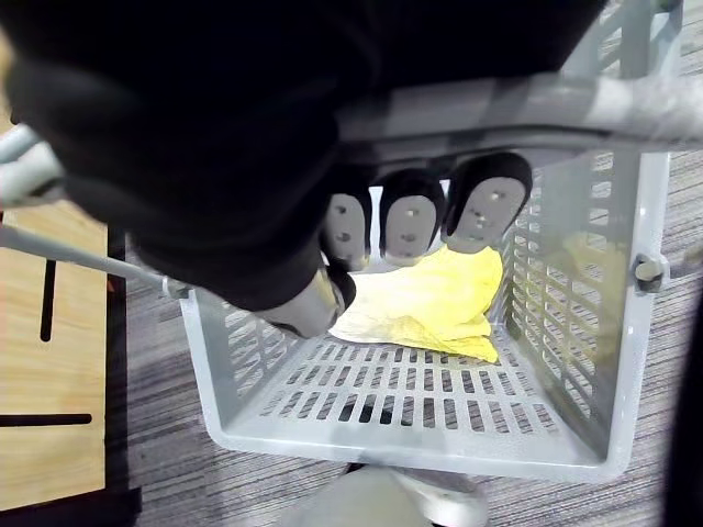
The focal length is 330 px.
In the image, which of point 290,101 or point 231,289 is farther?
point 231,289

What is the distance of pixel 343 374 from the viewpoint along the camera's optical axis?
32.6 centimetres

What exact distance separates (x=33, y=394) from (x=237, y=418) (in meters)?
0.471

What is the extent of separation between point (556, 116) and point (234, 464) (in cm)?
68.8

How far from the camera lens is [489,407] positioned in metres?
0.273

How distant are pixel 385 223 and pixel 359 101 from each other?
40mm

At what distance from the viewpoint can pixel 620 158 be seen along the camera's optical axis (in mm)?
180

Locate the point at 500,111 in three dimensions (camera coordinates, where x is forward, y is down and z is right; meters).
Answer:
(0.061, -0.030, 0.029)

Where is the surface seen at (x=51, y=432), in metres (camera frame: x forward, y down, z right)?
(0.522, 0.247, -0.462)

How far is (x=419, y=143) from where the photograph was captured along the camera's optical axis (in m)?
0.068

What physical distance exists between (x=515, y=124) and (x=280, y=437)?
0.855 ft

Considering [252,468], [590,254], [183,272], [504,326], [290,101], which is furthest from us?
[252,468]

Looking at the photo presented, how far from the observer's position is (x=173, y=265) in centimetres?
6.8

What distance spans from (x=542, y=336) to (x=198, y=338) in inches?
11.60

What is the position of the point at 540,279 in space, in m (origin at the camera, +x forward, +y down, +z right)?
(0.304, 0.002, 0.181)

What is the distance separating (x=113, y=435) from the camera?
66.1cm

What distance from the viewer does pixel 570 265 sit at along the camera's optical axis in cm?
24.9

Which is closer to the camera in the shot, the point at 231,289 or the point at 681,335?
the point at 231,289

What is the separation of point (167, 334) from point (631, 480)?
0.846 meters

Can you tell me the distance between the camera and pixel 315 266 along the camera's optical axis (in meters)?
0.087

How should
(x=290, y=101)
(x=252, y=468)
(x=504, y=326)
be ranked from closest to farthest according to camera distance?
(x=290, y=101), (x=504, y=326), (x=252, y=468)

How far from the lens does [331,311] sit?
109 mm

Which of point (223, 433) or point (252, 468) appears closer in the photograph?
point (223, 433)
